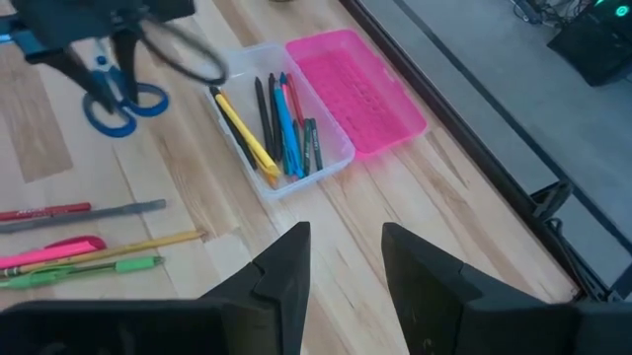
Prompt: Relative to the hand, does the pink highlighter fall on the left or right? Tell me briefly.
Response: Left, judging by the image.

Prompt: If the end effector travels 26 centimetres straight along where it's pointed, does it stop short of the pink highlighter? Reply YES or NO.
Response: NO.

Prompt: What is the vertical displacement of the pink highlighter from the gripper axis in the gripper's frame in cm? Answer in a sentence.
Response: Moving 11.7 centimetres down aligns it.

Prompt: how much do i slide the jaws over and up or down so they're lined up on the green pen at pixel (53, 275)
In cm, please. Answer in a sentence.
Response: 26.2 centimetres left and 13.8 centimetres down should do it.

Prompt: is the yellow marker at pixel (262, 157) left of the jaws
Reply YES or NO.
Response: YES.

Prompt: What is the forward (approach-axis) distance from the jaw tips to the yellow marker at pixel (262, 157) in cm? Tell me briefly.
Response: Around 28.5 centimetres forward.

